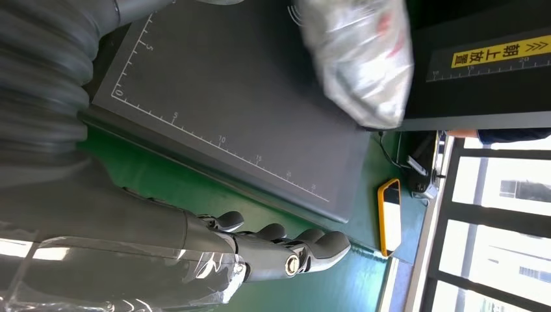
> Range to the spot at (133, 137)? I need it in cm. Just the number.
24.0
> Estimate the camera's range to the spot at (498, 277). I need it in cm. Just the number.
262.4
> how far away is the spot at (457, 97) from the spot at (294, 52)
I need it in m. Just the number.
0.194
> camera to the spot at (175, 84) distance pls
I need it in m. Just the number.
0.242
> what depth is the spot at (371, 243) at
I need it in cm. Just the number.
55.9
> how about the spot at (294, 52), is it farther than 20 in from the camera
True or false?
false
